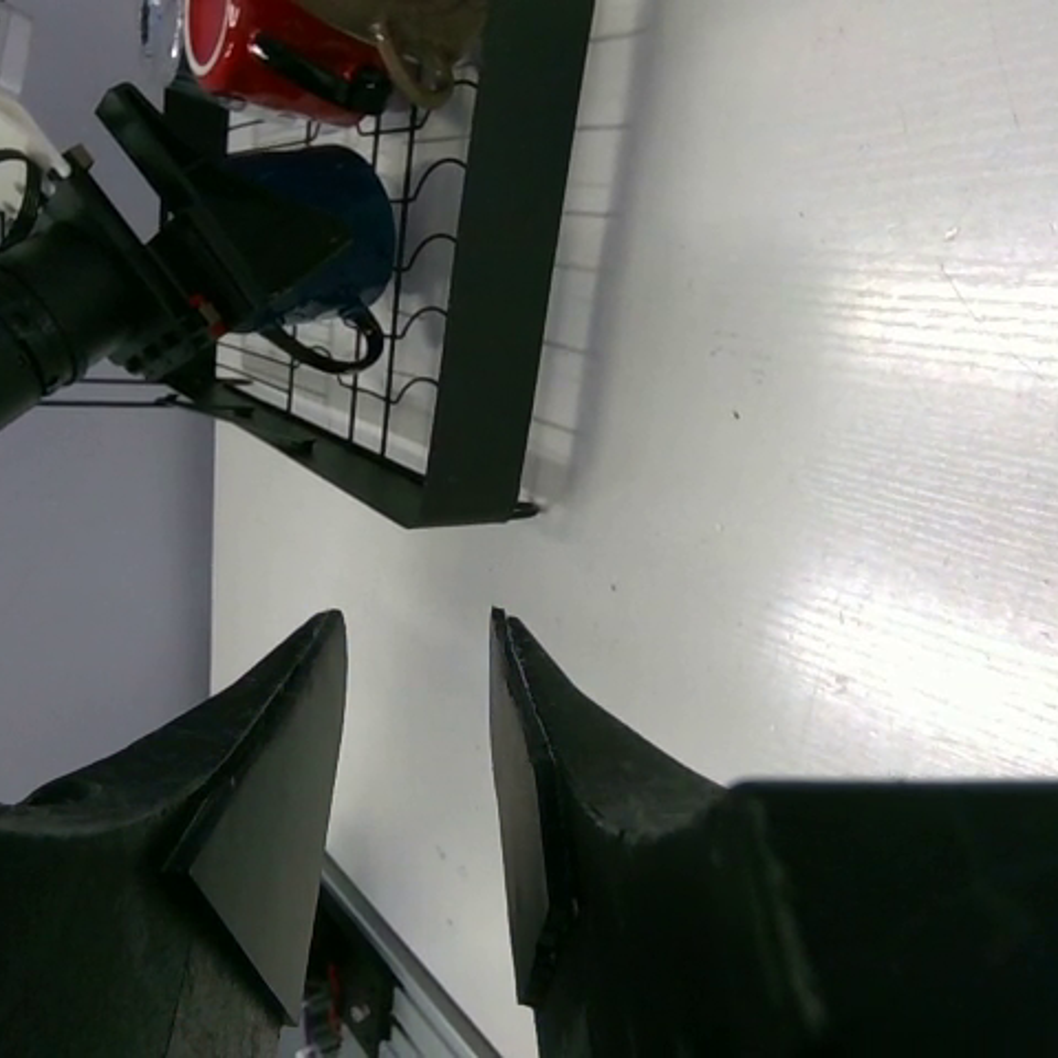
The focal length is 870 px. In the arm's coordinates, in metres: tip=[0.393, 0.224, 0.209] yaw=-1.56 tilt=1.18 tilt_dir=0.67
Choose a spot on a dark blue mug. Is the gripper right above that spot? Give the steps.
Dark blue mug: at (331, 181)
Where the gripper would land: (972, 566)
Gap right in the image ≈ -0.258 m
Gap up in the image ≈ 0.169 m
Image right, in the arm's axes = (cos(yaw), sin(yaw)) = (cos(-1.56), sin(-1.56)) = (0.011, -1.000)
Image up, in the arm's axes = (-sin(yaw), cos(yaw)) = (1.000, 0.011)
Move = gap right * image right + gap up * image up = -0.258 * (0.011, -1.000) + 0.169 * (1.000, 0.011) = (0.166, 0.260) m
New position = tip + move = (0.393, 0.224) + (0.166, 0.260) = (0.559, 0.484) m
Distance to move = sqrt(0.166^2 + 0.260^2) = 0.308 m
Lined up (within 0.02 m)? 0.308 >= 0.02, so no
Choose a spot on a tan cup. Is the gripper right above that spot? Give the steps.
Tan cup: at (419, 38)
Where the gripper would land: (972, 566)
Gap right in the image ≈ -0.208 m
Gap up in the image ≈ 0.221 m
Image right, in the arm's axes = (cos(yaw), sin(yaw)) = (cos(-1.56), sin(-1.56)) = (0.011, -1.000)
Image up, in the arm's axes = (-sin(yaw), cos(yaw)) = (1.000, 0.011)
Move = gap right * image right + gap up * image up = -0.208 * (0.011, -1.000) + 0.221 * (1.000, 0.011) = (0.219, 0.210) m
New position = tip + move = (0.393, 0.224) + (0.219, 0.210) = (0.612, 0.434) m
Distance to move = sqrt(0.219^2 + 0.210^2) = 0.303 m
Lined up (within 0.02 m)? 0.303 >= 0.02, so no
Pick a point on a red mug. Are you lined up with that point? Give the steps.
Red mug: at (263, 54)
Where the gripper would land: (972, 566)
Gap right in the image ≈ -0.275 m
Gap up in the image ≈ 0.229 m
Image right, in the arm's axes = (cos(yaw), sin(yaw)) = (cos(-1.56), sin(-1.56)) = (0.011, -1.000)
Image up, in the arm's axes = (-sin(yaw), cos(yaw)) = (1.000, 0.011)
Move = gap right * image right + gap up * image up = -0.275 * (0.011, -1.000) + 0.229 * (1.000, 0.011) = (0.226, 0.278) m
New position = tip + move = (0.393, 0.224) + (0.226, 0.278) = (0.619, 0.502) m
Distance to move = sqrt(0.226^2 + 0.278^2) = 0.358 m
Lined up (within 0.02 m)? 0.358 >= 0.02, so no
